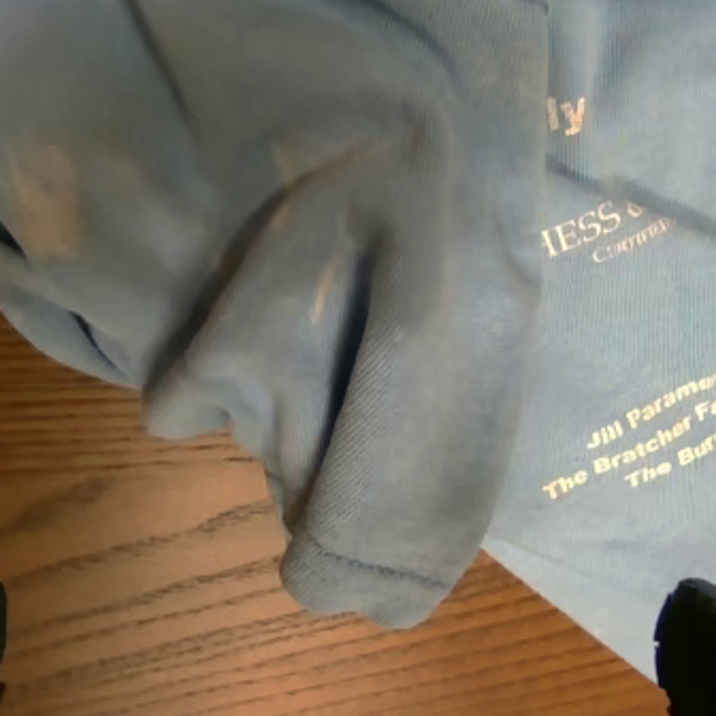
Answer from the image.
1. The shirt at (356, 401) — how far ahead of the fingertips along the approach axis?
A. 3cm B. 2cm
A. 3cm
